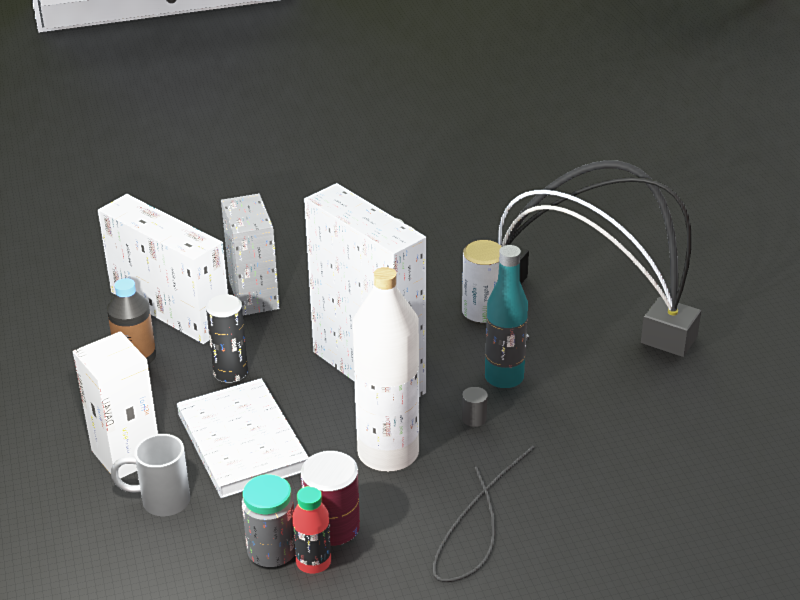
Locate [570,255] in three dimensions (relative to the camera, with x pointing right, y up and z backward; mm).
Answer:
(291, 76, -2401)

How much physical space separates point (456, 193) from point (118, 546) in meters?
0.991

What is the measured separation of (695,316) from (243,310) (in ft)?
2.348

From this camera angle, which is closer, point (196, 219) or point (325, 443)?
point (325, 443)

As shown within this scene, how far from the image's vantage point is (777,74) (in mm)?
2921

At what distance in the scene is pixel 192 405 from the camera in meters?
2.062

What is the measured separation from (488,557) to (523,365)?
0.370m

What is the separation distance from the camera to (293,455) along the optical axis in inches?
77.71

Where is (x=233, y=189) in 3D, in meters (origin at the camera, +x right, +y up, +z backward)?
(-0.306, 0.203, -2.581)

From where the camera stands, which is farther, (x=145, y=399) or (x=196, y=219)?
(x=196, y=219)

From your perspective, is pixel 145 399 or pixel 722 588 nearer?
pixel 722 588

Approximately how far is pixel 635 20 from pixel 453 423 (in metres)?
1.415

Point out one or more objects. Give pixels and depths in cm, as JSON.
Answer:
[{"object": "box", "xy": [250, 253], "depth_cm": 220.7}]

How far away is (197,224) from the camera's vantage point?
2489 millimetres

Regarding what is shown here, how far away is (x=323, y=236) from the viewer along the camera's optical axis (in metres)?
2.030

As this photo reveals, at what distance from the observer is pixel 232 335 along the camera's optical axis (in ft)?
6.830

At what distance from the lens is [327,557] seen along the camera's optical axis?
1.824 meters

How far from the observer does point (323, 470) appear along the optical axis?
182.3 cm
